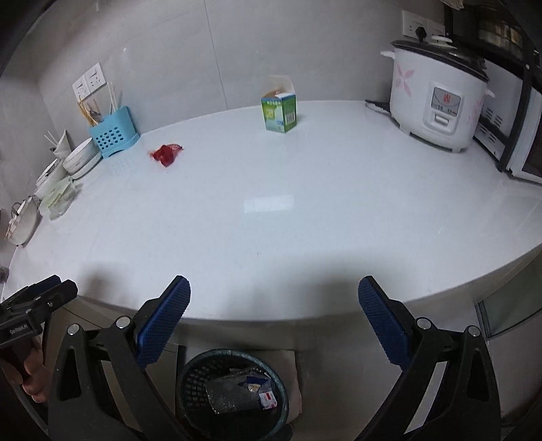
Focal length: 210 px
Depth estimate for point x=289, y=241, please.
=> 24 cm
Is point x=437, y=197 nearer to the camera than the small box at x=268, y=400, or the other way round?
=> point x=437, y=197
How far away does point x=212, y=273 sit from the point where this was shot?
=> 22 cm
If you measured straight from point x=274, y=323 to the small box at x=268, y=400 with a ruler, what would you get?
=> 50 cm
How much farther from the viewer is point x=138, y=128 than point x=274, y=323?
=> 36 cm
